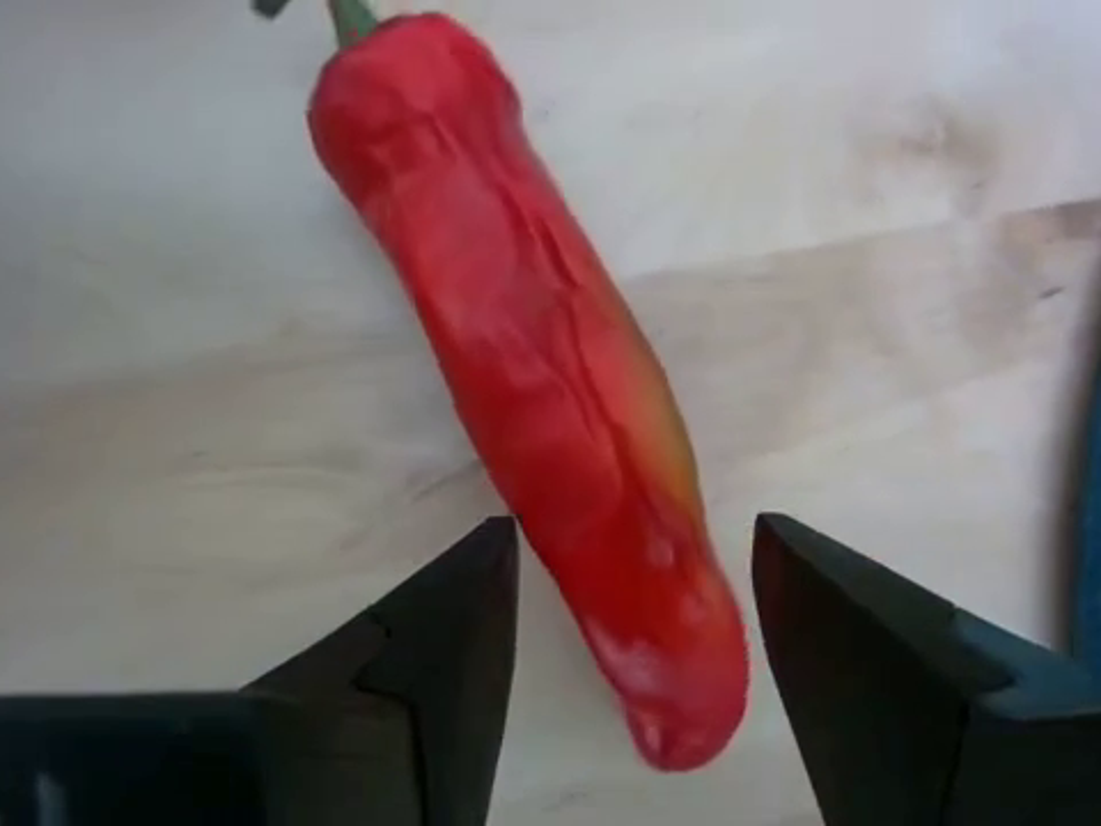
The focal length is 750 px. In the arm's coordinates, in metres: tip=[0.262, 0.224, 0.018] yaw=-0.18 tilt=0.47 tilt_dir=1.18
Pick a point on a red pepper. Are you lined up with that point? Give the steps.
Red pepper: at (540, 365)
Going straight down, the gripper lands at: (635, 550)
Error right in the picture ≈ -0.014 m
Error up in the picture ≈ 0.026 m
Picture right, in the arm's axes = (cos(yaw), sin(yaw)) = (cos(-0.18), sin(-0.18)) = (0.984, -0.179)
Picture up, in the arm's axes = (-sin(yaw), cos(yaw)) = (0.179, 0.984)
Move = error right × picture right + error up × picture up = -0.014 × (0.984, -0.179) + 0.026 × (0.179, 0.984) = (-0.009, 0.028) m
Goal = tip + move = (0.262, 0.224) + (-0.009, 0.028) = (0.253, 0.252) m
Distance to move = √((-0.009)² + 0.028²) = 0.029 m
Lined up (within 0.02 m)? 0.029 ≥ 0.02, so no
